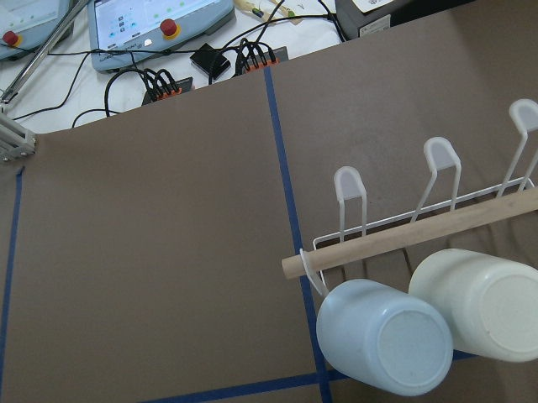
Tip to tip, the cup at pixel x=382, y=336 measures about 0.098 m.
The estimated depth of the cup at pixel x=382, y=336 from the camera is 0.231 m.
For the cup at pixel x=382, y=336, the width is 0.062 m.
